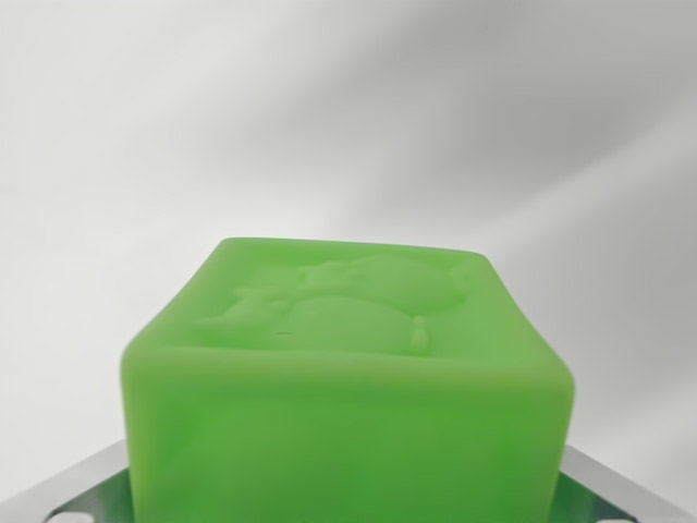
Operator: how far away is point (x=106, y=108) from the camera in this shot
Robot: 23.5 cm
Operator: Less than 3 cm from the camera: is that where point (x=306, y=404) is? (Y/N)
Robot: N
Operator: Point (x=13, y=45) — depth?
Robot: 22.7 cm
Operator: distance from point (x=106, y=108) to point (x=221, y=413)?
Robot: 20.6 cm
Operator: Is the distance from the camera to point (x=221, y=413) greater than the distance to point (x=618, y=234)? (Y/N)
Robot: N
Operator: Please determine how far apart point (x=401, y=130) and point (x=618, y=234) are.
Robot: 10.9 cm
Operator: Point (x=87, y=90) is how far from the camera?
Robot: 23.3 cm
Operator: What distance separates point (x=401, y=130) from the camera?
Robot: 23.7 cm
